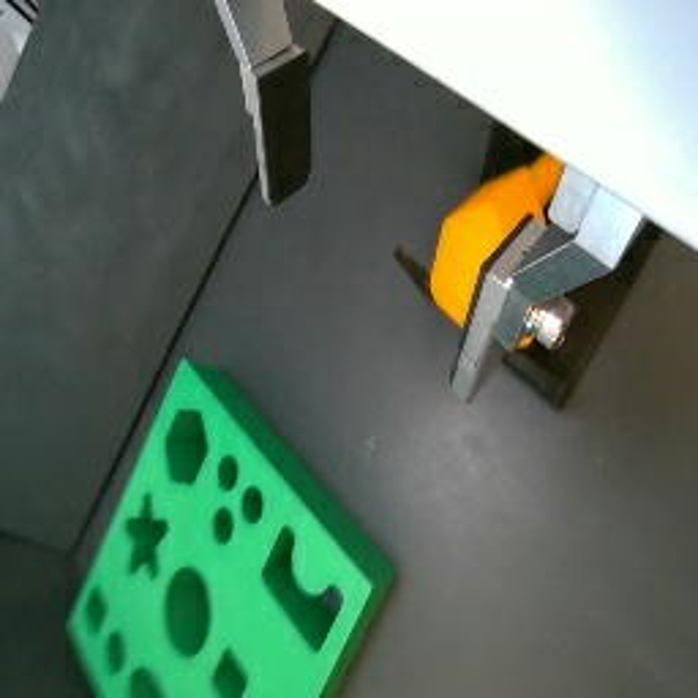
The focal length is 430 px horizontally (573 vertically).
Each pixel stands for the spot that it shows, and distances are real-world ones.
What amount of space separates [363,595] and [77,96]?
16.09 inches

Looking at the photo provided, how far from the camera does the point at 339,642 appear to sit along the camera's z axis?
28.9 cm

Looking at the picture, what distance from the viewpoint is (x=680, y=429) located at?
0.857 ft

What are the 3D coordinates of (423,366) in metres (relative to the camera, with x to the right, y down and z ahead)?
(0.066, 0.009, 0.340)

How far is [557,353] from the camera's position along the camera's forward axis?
0.957ft

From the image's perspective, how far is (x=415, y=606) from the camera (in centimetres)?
31.8

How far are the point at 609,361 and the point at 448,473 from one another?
12.3cm

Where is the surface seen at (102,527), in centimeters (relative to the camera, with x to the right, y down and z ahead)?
(-27.1, 15.0, 48.1)

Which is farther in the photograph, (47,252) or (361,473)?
(47,252)

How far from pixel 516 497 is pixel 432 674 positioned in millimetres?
114

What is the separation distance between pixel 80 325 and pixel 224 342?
0.495 ft

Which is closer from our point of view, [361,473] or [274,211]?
[361,473]

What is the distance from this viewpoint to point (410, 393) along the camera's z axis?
34.2 cm

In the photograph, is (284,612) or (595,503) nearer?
(595,503)

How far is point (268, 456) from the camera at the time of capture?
342 mm

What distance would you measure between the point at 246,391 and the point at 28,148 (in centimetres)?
26.1

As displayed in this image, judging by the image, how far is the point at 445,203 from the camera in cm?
35.1

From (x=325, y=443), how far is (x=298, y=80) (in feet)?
0.827

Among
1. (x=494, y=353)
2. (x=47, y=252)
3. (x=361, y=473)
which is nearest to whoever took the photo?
(x=494, y=353)

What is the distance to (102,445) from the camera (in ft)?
1.552

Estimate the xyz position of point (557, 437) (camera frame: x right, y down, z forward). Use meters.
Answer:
(0.149, 0.044, 0.291)

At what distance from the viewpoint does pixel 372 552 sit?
32.5 cm

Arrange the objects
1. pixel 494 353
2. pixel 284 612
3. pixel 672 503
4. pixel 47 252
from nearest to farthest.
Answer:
1. pixel 494 353
2. pixel 672 503
3. pixel 284 612
4. pixel 47 252
